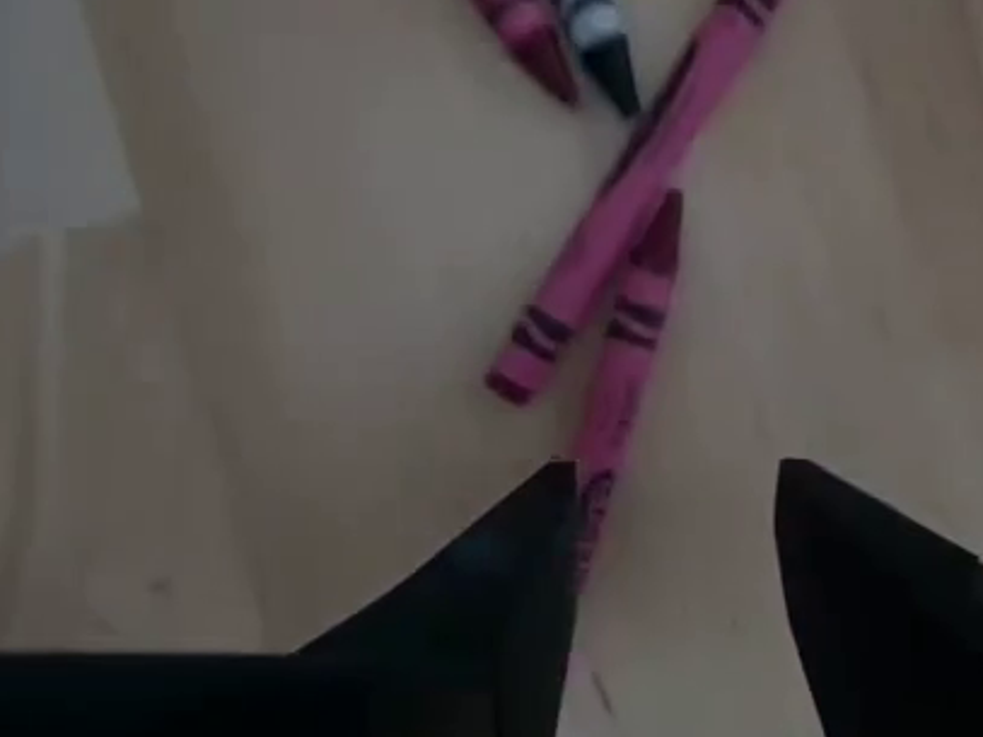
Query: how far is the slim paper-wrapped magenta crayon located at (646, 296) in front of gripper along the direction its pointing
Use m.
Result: 0.022 m.
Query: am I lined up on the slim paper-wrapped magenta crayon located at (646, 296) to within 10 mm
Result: no
